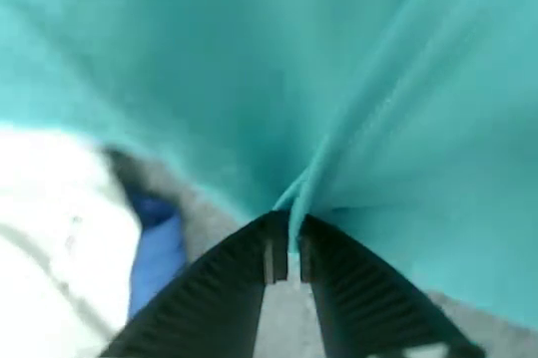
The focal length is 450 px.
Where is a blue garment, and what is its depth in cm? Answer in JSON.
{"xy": [160, 259], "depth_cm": 13.9}
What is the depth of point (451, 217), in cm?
13.4
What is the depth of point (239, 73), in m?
0.122
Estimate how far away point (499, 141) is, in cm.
12.6
